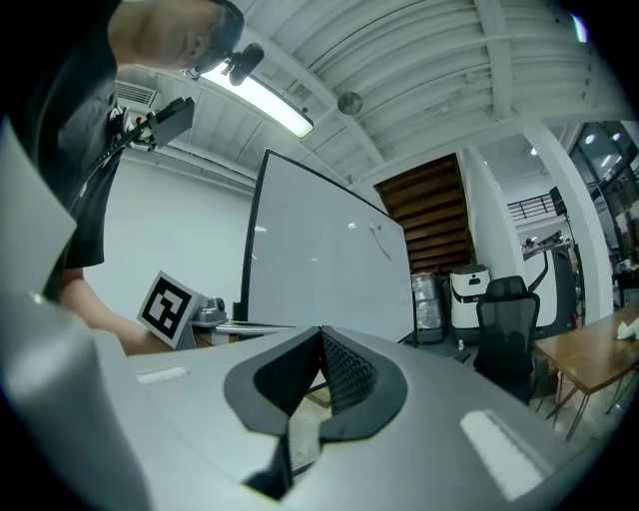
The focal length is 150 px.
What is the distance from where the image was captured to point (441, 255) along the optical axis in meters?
2.441

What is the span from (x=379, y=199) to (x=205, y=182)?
103.48 inches

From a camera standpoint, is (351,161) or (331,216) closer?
(331,216)

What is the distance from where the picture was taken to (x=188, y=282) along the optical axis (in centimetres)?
131.7

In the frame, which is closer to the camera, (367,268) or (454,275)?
(367,268)

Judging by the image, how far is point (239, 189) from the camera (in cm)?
190.3

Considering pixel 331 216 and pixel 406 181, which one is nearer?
pixel 331 216

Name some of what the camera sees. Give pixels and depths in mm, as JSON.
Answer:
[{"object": "whiteboard", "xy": [319, 260], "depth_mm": 572}]

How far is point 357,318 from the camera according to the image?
2.065 ft

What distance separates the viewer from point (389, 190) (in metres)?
2.162

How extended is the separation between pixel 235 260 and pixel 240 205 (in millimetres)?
832

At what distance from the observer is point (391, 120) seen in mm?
1221

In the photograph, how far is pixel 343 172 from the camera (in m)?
2.081

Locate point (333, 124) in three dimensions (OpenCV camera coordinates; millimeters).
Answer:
(143, -1426, 1359)

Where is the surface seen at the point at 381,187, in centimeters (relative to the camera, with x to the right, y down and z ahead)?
(95.8, -104.6, 216.9)

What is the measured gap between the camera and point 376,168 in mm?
1728

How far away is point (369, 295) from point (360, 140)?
1.600 m

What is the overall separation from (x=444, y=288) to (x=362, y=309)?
87.97 inches
